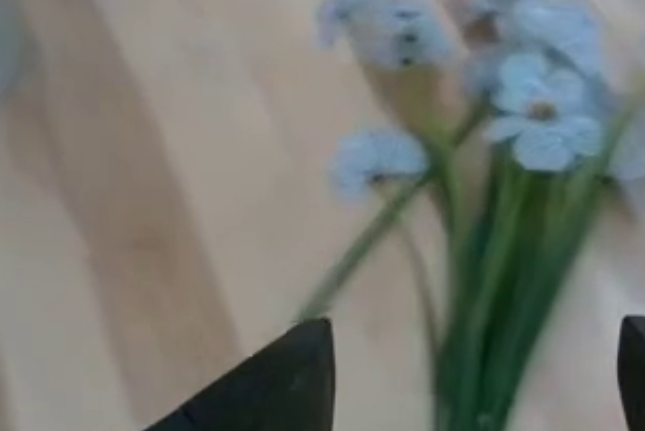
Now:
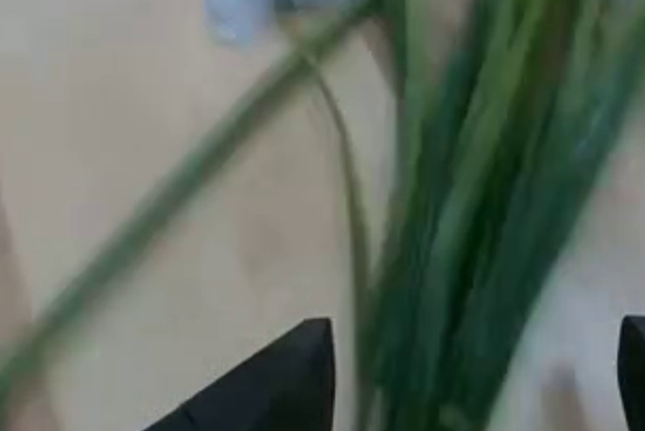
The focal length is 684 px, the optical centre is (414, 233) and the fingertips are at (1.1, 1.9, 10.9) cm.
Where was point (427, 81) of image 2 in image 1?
[464, 227]
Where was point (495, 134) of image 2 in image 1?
[502, 260]
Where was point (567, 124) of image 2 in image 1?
[545, 252]
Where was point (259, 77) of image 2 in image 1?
[367, 224]
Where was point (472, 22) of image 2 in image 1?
[489, 186]
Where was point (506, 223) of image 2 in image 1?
[511, 310]
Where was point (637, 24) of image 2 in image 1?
[586, 185]
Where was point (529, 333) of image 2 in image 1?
[528, 371]
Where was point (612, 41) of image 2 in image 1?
[570, 201]
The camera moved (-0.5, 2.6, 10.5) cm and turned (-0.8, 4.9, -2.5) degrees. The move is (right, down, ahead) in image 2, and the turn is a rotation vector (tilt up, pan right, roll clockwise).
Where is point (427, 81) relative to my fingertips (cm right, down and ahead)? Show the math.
In image 1: (464, 227)
Lens distortion: small
Corrected for the turn = (464, 227) rotated by (0.8, -4.9, 2.5) degrees = (406, 218)
Parallax in y = 218 - 81 = 137 px
Pixels from centre = 218 - 233 = -15 px
Depth = (focal length × move down - pixels from centre × move ahead) / parallax = (684 × 2.6 - (-15) × 10.5) / 137 = (1778.4 - (-157.5)) / 137 = 1935.9 / 137 = 14.1 cm
Right of the camera = (x - centre x) × depth / focal length = (427 - 414) × 14.1 / 684 = 0.3 cm
Down from the camera = (y - centre y) × depth / focal length = (81 - 233) × 14.1 / 684 = -3.1 cm
From the fingertips = (right, down, depth) - fingertips = (0.3, -3.1, 14.1) - (1.1, 1.9, 10.9) = (-0.8, -5.0, 3.2) cm
Between the fingers? no
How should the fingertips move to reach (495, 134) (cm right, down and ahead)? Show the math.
In image 1: (502, 260)
Lens distortion: small
Corrected for the turn = (502, 260) rotated by (0.8, -4.9, 2.5) degrees = (442, 253)
Parallax in y = 253 - 134 = 119 px
Pixels from centre = 253 - 233 = 20 px
Depth = (focal length × move down - pixels from centre × move ahead) / parallax = (684 × 2.6 - 20 × 10.5) / 119 = (1778.4 - 210) / 119 = 1568.4 / 119 = 13.2 cm
Right of the camera = (x - centre x) × depth / focal length = (495 - 414) × 13.2 / 684 = 1.6 cm
Down from the camera = (y - centre y) × depth / focal length = (134 - 233) × 13.2 / 684 = -1.9 cm
From the fingertips = (right, down, depth) - fingertips = (1.6, -1.9, 13.2) - (1.1, 1.9, 10.9) = (0.5, -3.8, 2.3) cm
Between the fingers? no
